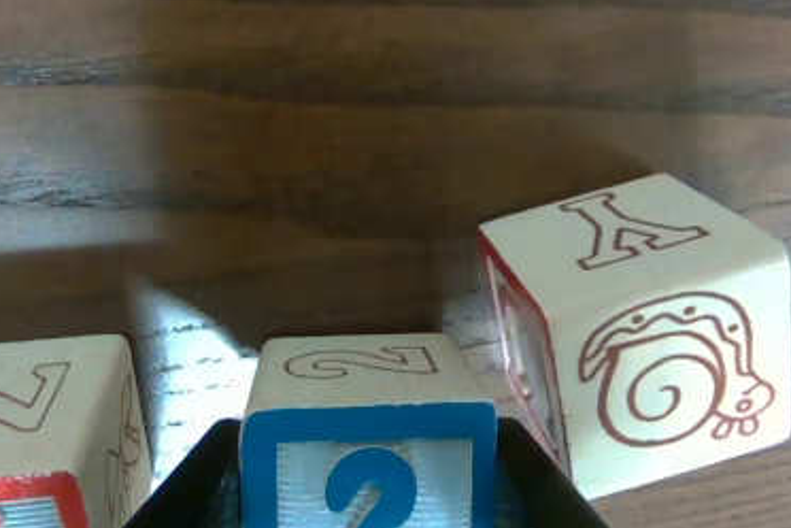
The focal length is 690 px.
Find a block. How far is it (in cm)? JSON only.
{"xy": [368, 416], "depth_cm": 8.0}
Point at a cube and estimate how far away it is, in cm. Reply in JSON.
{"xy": [638, 277], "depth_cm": 8.1}
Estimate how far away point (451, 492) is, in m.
0.081
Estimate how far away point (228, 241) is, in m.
0.101
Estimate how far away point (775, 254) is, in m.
0.081
